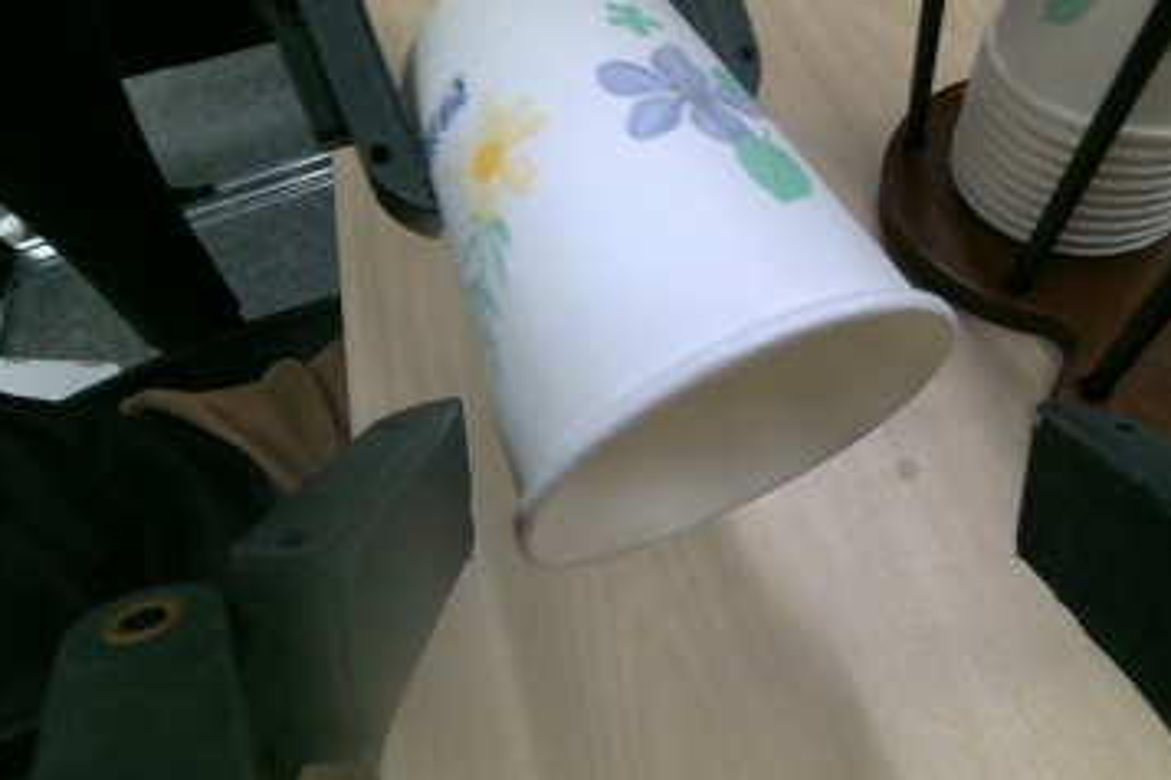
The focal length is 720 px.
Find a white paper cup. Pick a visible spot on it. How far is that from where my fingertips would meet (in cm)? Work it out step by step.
Where the fingertips would meet: at (737, 434), depth ~ 11.2 cm
White paper cup: at (713, 335), depth ~ 7.3 cm
Ahead = object depth - fingertip depth = 7.3 - 11.2 = -3.9 cm
Right of the fingertips ~ -0.5 cm
Down from the fingertips ~ -1.2 cm
Total distance = sqrt(ahead**2 + right**2 + down**2) = sqrt((-3.9)**2 + (-0.5)**2 + (-1.2)**2) = 4.1 cm
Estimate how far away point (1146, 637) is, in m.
0.074
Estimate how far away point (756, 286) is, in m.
0.076
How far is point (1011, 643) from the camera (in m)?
0.170
